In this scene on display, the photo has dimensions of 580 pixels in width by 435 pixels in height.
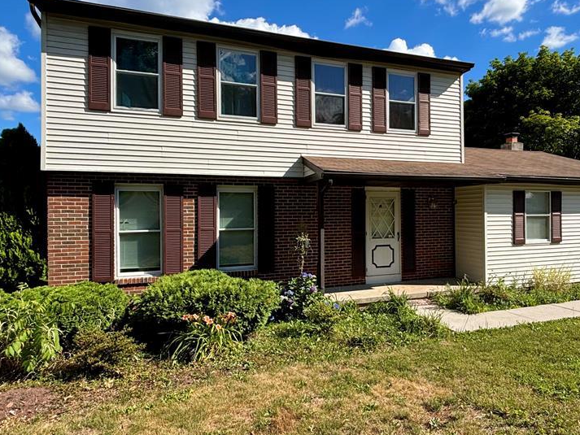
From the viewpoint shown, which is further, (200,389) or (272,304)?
(272,304)

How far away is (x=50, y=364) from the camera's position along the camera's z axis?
5.14 m

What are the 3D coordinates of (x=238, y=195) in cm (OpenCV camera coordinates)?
(-106, -48, 881)

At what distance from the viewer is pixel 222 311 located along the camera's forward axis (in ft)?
19.2

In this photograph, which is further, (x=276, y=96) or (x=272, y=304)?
(x=276, y=96)

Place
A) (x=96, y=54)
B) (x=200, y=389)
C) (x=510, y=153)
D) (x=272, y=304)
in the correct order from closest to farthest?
(x=200, y=389) < (x=272, y=304) < (x=96, y=54) < (x=510, y=153)

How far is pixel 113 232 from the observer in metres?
7.92

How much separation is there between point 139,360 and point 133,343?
10.7 inches

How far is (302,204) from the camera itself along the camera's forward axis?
8.96 m

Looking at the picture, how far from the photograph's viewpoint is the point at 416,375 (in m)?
4.57

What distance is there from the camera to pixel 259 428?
12.0ft

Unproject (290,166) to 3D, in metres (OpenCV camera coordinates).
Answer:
(0.05, -1.12, 8.75)

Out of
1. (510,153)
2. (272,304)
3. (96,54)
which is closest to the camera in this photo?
(272,304)

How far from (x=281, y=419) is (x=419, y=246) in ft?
23.3

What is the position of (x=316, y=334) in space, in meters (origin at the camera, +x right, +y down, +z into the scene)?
(0.42, 1.79, 6.14)

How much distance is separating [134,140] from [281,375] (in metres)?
5.38

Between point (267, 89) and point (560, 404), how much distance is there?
7.36m

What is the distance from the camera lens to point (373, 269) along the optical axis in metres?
9.56

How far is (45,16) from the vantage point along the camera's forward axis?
7496 mm

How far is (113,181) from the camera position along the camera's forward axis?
26.3 feet

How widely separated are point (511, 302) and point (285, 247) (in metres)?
4.95

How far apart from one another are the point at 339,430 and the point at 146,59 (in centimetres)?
739

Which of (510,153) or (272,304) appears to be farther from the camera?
(510,153)
